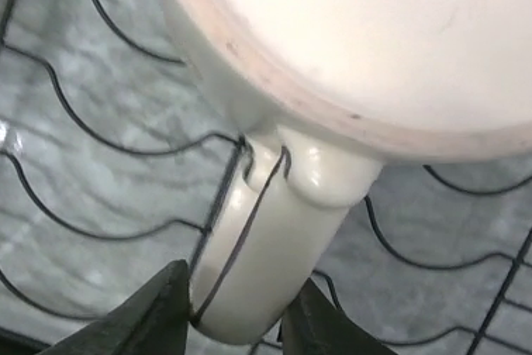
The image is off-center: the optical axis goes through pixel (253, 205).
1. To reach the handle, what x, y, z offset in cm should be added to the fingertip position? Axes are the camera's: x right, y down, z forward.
[1.3, -2.2, -5.6]
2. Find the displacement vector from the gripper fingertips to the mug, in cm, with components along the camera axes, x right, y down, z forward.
[2.3, -4.6, -6.7]
